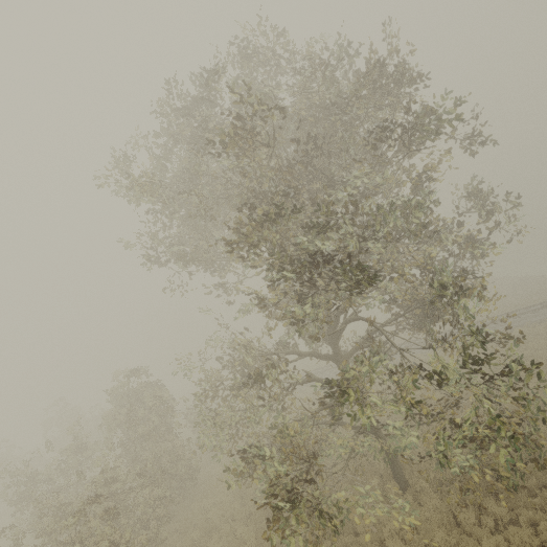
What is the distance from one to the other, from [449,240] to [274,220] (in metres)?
7.53

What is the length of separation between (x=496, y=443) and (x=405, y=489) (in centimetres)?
826

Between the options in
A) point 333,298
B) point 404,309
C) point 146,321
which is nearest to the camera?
point 333,298

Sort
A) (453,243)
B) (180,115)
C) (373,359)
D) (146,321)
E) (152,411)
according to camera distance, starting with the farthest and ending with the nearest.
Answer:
1. (146,321)
2. (152,411)
3. (180,115)
4. (453,243)
5. (373,359)

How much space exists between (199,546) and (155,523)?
206 centimetres

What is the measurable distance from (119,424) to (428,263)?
18.3 meters

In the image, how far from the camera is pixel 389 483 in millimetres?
12122

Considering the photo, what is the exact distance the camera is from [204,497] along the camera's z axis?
17.6 metres

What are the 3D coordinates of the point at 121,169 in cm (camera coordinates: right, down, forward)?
(-572, -393, 1251)

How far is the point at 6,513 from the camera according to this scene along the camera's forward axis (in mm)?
28399

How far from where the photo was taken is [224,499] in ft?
53.6

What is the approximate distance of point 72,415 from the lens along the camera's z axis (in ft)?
112

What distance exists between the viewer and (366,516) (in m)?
7.93

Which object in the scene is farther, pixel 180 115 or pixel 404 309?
pixel 404 309

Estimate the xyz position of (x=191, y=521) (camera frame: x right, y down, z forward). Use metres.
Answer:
(-3.70, 11.16, 15.38)

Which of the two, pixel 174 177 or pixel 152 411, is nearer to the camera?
pixel 174 177

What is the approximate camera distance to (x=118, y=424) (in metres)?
18.2

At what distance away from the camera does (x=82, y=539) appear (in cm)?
1041

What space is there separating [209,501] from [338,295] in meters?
14.1

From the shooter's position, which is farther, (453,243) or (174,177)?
(174,177)

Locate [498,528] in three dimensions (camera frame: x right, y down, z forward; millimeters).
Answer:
(6391, 7234, 9707)
